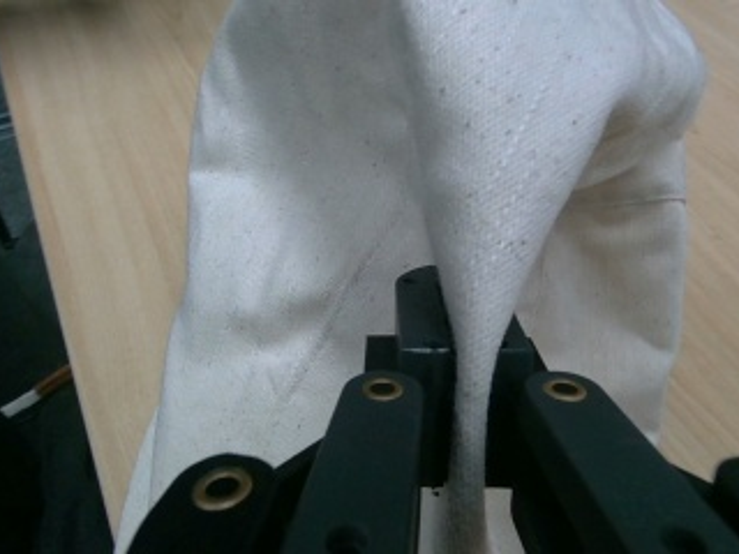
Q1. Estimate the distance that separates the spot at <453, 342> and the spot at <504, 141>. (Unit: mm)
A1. 34

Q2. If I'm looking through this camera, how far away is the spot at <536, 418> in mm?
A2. 67

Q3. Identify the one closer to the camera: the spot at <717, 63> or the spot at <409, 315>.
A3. spot at <409, 315>

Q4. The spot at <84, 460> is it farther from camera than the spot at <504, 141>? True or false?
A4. true

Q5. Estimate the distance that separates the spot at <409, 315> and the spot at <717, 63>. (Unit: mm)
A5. 450

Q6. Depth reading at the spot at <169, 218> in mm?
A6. 295

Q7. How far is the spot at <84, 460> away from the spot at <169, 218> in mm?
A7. 138

